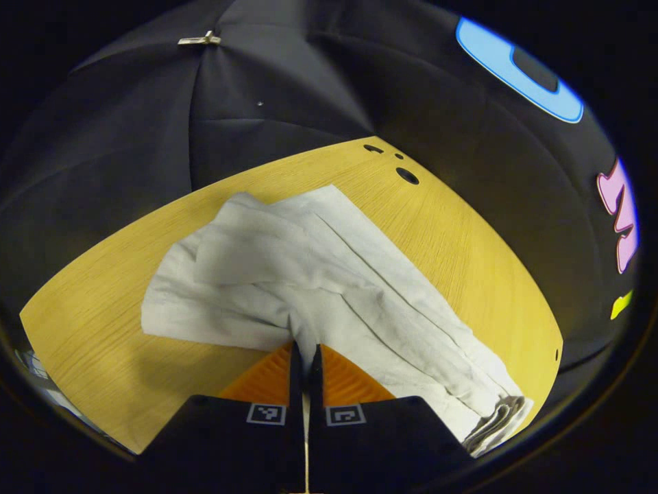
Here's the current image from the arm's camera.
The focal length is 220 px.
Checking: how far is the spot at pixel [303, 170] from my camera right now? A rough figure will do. 0.29 meters
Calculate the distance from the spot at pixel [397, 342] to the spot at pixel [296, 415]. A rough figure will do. 0.12 meters
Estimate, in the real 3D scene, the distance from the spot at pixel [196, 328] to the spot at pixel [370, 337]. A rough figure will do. 0.13 meters
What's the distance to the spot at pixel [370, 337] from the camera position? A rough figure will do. 0.16 meters
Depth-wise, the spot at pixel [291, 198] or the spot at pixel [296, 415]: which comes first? the spot at pixel [296, 415]
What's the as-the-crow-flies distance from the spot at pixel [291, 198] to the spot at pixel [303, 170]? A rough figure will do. 0.08 meters
